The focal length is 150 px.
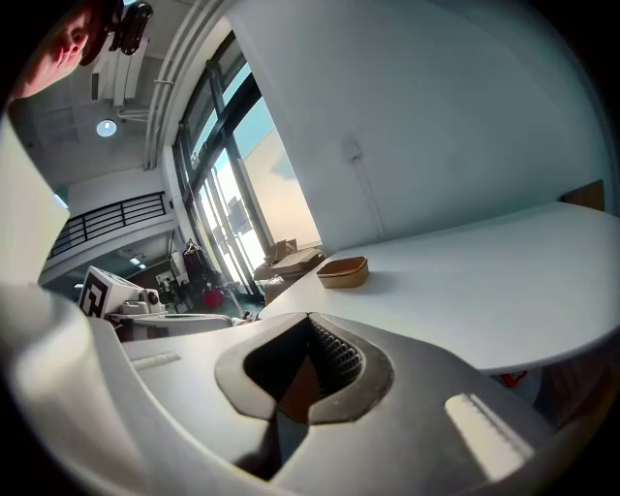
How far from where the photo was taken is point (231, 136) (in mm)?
1551

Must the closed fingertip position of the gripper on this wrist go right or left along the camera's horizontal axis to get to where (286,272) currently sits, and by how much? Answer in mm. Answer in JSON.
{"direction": "left", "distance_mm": 143}

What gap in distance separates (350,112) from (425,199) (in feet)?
1.923

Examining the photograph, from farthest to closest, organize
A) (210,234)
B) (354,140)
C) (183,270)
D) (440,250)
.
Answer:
(183,270), (210,234), (354,140), (440,250)

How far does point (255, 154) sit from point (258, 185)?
0.366m

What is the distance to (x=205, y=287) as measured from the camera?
8.438ft

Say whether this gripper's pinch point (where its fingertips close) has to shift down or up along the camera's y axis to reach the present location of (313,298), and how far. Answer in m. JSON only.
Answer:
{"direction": "down", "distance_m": 0.116}

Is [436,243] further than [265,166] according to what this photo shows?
No

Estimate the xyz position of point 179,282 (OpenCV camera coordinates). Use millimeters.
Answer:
(-3632, 1001, 3200)

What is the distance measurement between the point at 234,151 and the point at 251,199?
2.318 ft

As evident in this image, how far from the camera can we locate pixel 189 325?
10.3 centimetres

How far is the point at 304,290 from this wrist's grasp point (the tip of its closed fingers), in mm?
451

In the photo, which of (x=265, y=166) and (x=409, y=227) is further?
(x=265, y=166)

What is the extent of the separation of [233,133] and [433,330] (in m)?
2.464

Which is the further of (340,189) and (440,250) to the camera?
(340,189)

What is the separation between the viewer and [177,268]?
10.558 ft

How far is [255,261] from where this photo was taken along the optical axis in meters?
2.132

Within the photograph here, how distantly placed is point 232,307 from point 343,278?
9.459 ft

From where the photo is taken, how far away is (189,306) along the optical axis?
316.5 centimetres

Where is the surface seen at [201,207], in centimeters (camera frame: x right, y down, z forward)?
(-232.4, -82.0, 262.9)

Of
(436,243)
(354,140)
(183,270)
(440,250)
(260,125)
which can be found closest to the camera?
(440,250)

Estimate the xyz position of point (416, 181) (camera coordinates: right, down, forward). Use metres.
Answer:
(0.496, -0.305, 0.568)

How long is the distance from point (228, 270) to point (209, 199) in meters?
1.489

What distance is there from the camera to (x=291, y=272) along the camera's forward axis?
869mm

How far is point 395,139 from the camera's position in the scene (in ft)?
1.788

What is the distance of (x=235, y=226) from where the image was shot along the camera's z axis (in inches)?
82.06

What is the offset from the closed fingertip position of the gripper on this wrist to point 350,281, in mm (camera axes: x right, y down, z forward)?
(125, 52, 315)
